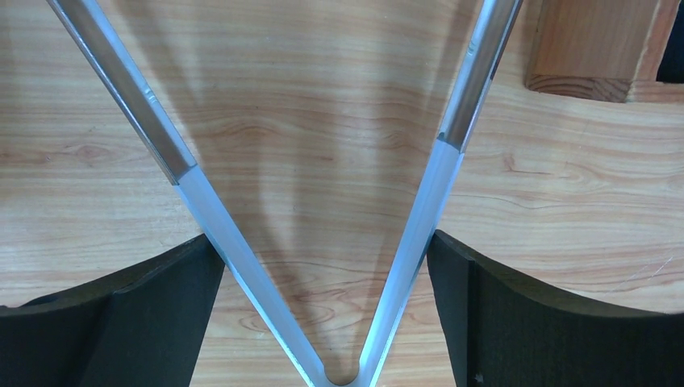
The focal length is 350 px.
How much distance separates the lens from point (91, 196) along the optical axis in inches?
5.51

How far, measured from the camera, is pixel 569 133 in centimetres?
15.3

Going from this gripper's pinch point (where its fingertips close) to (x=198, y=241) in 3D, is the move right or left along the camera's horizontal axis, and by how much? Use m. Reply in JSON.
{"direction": "left", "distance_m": 0.045}

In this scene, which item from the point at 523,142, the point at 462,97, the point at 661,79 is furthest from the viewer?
the point at 523,142

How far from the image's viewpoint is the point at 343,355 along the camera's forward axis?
18.4 centimetres

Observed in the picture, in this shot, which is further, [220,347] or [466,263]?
[220,347]

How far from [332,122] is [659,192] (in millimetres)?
166

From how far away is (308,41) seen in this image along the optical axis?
0.129 metres

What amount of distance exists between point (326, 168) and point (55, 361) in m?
0.105

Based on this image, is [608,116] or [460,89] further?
[608,116]

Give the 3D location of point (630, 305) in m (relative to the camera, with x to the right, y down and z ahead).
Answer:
(0.165, 0.065, 0.195)

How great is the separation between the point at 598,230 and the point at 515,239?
1.76 inches

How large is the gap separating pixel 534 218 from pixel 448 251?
7.3cm

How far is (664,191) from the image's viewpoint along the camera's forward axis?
0.170 m

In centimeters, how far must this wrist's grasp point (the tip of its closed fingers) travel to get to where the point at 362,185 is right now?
2.8

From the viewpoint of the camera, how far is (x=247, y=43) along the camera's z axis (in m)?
0.127

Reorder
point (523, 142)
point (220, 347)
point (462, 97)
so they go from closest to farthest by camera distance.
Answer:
point (462, 97), point (523, 142), point (220, 347)

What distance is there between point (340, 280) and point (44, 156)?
132 mm

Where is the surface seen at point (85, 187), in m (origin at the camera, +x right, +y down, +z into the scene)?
(-0.102, -0.002, 0.139)

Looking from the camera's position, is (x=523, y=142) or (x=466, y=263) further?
(x=523, y=142)

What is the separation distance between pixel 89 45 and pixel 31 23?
37 millimetres

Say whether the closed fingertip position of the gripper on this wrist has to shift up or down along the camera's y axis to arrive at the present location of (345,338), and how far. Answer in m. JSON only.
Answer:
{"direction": "down", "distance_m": 0.057}

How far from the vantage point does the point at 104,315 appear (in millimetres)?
73

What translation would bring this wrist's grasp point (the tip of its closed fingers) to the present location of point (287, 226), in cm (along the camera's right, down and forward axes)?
(-1.7, -0.4, 0.5)

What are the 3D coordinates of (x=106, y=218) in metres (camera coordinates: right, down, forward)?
(-0.097, 0.011, 0.144)

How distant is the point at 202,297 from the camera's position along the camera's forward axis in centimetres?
12.4

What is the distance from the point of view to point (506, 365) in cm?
8.0
